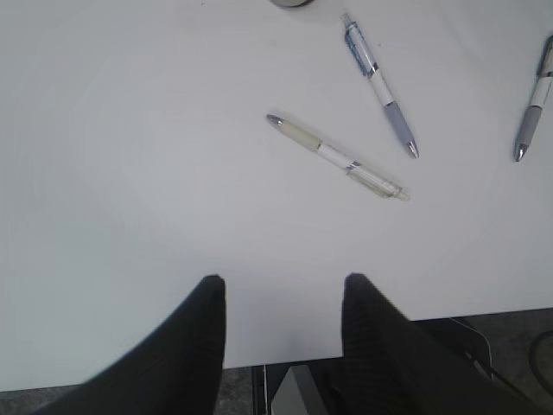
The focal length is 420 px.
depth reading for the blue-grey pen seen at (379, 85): 0.390 metres
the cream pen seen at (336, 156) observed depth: 0.378 metres
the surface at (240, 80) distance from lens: 0.384 metres
